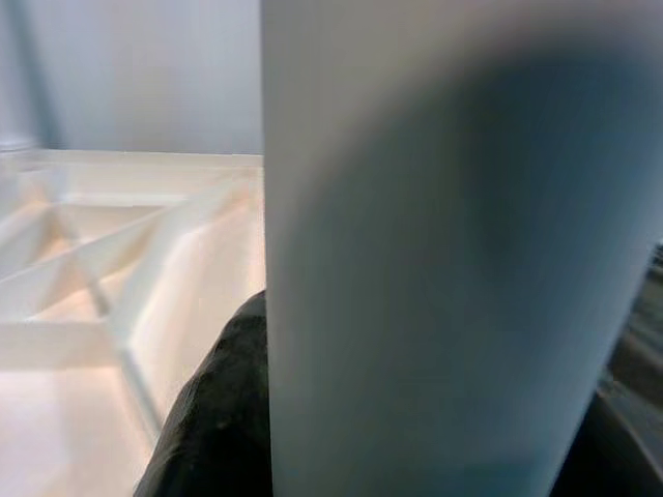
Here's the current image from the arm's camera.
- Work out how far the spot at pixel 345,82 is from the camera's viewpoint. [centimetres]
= 6.2
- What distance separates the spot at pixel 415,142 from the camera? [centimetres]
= 5.8
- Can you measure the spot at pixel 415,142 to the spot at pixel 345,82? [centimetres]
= 1.4
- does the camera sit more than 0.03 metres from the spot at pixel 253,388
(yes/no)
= Yes
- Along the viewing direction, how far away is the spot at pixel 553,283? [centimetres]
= 6.0
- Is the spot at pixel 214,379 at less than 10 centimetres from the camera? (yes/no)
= Yes
